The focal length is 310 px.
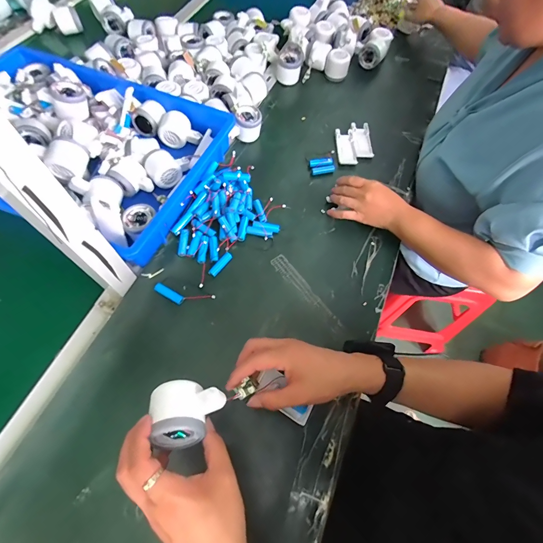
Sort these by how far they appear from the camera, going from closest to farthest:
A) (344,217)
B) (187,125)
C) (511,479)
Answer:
(511,479) < (344,217) < (187,125)

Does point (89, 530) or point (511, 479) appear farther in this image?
point (89, 530)

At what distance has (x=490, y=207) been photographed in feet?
1.613

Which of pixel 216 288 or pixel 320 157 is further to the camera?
pixel 320 157

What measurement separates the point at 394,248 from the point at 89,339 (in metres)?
0.548

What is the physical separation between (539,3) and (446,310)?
1.108 meters

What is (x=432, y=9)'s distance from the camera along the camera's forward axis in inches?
33.22

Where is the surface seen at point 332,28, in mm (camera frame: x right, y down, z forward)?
(171, -682, 855)

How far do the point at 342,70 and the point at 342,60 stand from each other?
0.022 m

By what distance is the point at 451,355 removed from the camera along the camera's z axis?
4.520 feet

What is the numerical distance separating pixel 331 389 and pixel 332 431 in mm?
129

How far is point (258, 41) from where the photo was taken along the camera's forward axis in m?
0.809

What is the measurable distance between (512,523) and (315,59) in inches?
36.70

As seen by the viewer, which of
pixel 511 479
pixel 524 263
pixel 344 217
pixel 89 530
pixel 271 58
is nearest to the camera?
pixel 511 479

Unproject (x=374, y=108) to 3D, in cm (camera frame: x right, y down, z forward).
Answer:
(26.0, -40.9, 76.6)

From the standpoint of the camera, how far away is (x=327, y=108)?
783 mm

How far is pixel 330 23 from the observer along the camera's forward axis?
0.858m

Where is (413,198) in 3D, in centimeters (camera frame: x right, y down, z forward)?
(30.1, -15.5, 64.8)

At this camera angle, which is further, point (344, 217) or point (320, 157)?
point (320, 157)

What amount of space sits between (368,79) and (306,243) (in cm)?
59.4

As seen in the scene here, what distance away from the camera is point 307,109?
2.534ft

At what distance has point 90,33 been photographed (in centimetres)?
91.7

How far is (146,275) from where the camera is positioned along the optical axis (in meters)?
0.522
